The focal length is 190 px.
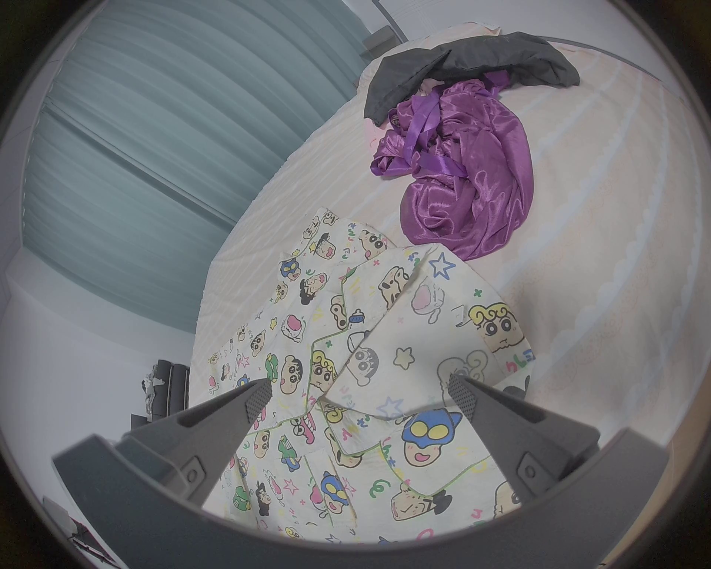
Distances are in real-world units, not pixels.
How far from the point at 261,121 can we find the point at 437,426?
1.57 m

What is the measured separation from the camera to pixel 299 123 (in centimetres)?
102.4

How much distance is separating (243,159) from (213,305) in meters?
1.02

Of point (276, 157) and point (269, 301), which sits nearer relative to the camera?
point (269, 301)

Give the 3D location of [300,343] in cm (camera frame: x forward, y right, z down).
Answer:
(26.3, -7.9, 8.4)

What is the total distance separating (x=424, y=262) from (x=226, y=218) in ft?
5.30

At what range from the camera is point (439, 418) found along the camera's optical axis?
113 mm

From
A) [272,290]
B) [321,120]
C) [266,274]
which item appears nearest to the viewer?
[272,290]

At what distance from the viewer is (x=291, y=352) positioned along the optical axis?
0.26 m

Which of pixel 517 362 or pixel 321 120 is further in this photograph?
pixel 321 120

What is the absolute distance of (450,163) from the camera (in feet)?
0.58

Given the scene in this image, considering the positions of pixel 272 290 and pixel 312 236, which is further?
pixel 272 290

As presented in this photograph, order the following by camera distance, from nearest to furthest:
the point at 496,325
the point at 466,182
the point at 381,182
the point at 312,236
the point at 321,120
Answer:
1. the point at 496,325
2. the point at 466,182
3. the point at 381,182
4. the point at 312,236
5. the point at 321,120

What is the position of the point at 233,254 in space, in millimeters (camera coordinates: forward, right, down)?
(770, -549, -135)

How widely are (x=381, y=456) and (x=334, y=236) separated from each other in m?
0.28

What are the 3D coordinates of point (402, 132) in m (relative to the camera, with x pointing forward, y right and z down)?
(0.235, 0.069, -0.225)

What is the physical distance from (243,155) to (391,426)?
1.56 metres

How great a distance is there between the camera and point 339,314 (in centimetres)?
23.3

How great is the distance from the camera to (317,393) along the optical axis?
7.94 inches

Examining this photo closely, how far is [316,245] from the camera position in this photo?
0.32 m

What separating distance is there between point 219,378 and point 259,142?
137.7 centimetres

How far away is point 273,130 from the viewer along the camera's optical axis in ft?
3.29

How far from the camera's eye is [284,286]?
33.5 cm
